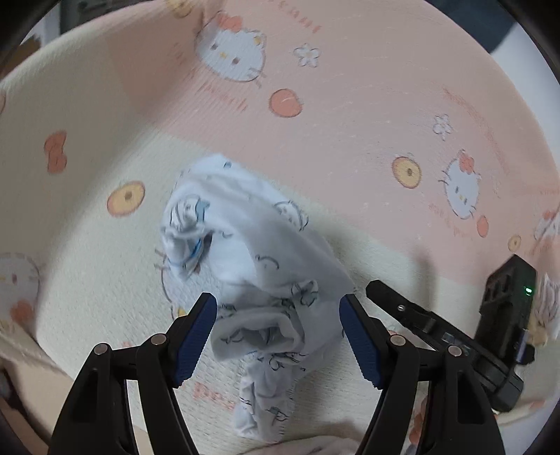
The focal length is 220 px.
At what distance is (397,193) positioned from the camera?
0.321 meters

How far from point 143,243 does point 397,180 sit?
0.399m

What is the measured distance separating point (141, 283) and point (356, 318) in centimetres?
19.8

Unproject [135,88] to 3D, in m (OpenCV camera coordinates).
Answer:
(-0.211, -0.219, 0.210)

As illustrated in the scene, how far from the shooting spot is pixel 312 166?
302 millimetres

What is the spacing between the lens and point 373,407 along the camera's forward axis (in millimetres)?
168

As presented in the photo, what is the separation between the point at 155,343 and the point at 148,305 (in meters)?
0.138

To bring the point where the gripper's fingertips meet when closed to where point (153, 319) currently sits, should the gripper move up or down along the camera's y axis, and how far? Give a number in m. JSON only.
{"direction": "down", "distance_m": 0.045}

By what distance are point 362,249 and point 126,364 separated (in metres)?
0.261

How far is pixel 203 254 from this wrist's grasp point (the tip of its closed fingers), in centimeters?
11.0

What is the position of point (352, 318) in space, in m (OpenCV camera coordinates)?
(0.035, 0.038, 0.092)

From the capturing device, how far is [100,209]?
0.652ft

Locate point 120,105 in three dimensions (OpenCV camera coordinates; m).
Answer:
(-0.225, -0.187, 0.204)

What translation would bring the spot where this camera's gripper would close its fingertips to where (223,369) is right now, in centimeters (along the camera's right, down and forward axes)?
(-5.1, 8.9, 3.8)

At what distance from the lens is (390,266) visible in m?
0.254

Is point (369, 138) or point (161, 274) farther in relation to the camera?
point (369, 138)

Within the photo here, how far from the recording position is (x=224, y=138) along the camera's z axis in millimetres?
291

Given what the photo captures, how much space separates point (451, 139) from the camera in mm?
302

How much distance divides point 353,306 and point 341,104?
377 mm

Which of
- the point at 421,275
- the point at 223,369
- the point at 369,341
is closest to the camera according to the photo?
the point at 369,341

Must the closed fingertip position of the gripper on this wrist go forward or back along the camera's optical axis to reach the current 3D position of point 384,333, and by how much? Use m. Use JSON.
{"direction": "back", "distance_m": 0.054}

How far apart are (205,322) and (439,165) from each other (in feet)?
1.487

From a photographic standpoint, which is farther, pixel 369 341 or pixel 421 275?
pixel 421 275

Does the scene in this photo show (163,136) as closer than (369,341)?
No

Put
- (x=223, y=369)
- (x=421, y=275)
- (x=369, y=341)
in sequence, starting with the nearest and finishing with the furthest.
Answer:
(x=369, y=341) < (x=223, y=369) < (x=421, y=275)

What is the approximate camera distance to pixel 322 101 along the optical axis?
1.107 ft

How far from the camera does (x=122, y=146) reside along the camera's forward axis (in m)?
0.233
